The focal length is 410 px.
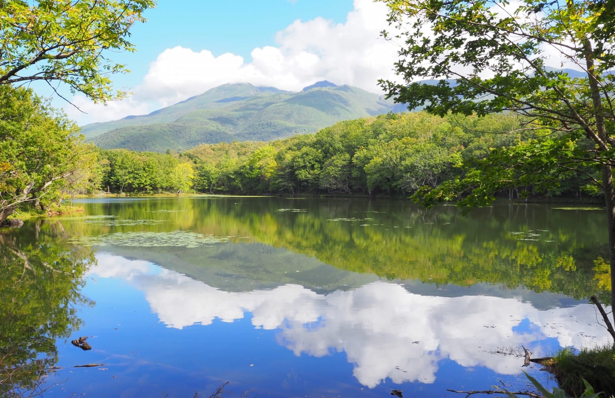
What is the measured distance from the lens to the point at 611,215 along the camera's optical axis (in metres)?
5.93

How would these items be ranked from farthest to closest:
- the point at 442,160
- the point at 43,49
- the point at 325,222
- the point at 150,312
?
the point at 442,160, the point at 325,222, the point at 150,312, the point at 43,49

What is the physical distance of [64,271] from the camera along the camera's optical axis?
14.4 meters

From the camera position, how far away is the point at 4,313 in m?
9.62

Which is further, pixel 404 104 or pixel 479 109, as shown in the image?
pixel 404 104

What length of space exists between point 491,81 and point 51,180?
29082 millimetres

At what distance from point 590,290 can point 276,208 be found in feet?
128

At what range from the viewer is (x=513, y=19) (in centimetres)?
598

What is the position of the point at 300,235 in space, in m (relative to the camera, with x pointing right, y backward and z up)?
(-0.42, -24.52, -2.13)

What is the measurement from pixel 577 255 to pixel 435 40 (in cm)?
1375

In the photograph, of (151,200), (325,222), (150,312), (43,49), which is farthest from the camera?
(151,200)

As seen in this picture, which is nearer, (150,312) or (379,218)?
(150,312)

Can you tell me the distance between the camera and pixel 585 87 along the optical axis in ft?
21.8

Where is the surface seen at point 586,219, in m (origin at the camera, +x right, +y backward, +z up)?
(19.88, -29.48, -1.44)

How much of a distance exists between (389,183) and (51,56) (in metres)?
61.6

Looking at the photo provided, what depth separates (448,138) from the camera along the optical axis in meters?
59.6

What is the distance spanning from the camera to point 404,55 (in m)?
7.28

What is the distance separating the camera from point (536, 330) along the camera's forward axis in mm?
8773

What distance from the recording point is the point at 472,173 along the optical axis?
251 inches

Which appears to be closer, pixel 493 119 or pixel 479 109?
pixel 479 109

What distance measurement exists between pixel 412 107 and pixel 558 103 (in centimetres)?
231

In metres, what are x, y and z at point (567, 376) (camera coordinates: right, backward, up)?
(3.92, -6.26, -2.68)

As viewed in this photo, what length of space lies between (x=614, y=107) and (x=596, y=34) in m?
1.80
